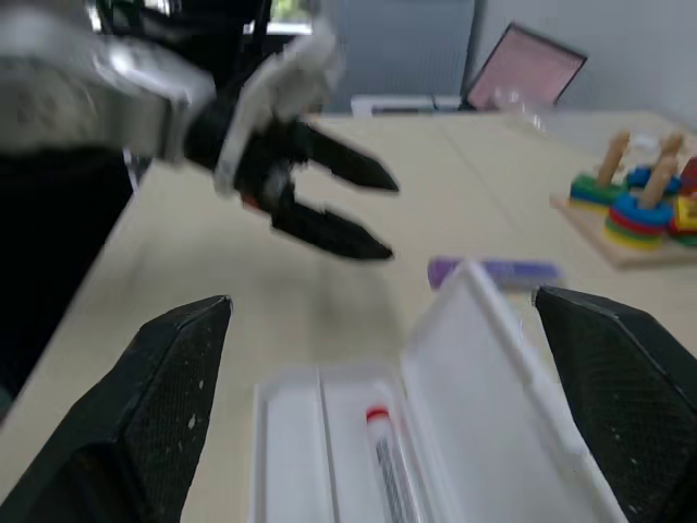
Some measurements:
Is the spot at (24,136) less than 570 mm out from the lens? Reply YES or NO.
YES
Is the spot at (582,375) less than 50 mm out from the lens? Reply YES or NO.
NO
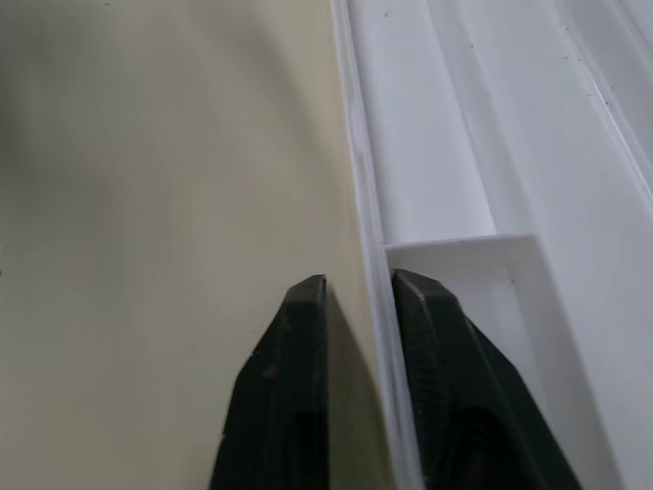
Is the spot at (559,20) less than 90 mm out from the lens? Reply YES or NO.
NO
Is the spot at (361,341) less than 40 mm out from the lens? Reply YES or NO.
NO
